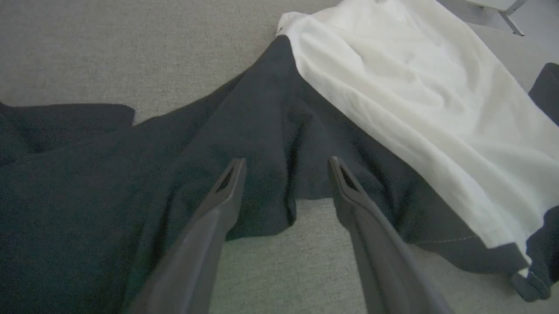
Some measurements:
Prompt: Could you estimate how far the spot at 259,182 is from the camera?
A) 72mm
B) 140mm
Response: B

Prompt: Guess how far the spot at 311,223 is from the lens.
A) 302mm
B) 146mm
C) 210mm
D) 434mm
Response: B

Prompt: Depth reading at the spot at 270,286?
A) 234mm
B) 427mm
C) 128mm
D) 70mm
Response: C

Prompt: What's the 3D distance the spot at 311,223 to the spot at 270,286?
A) 31mm
B) 46mm
Response: B

Prompt: Work out how far the spot at 50,226 is from the camera's viewpoint.
A) 113mm
B) 249mm
Response: A

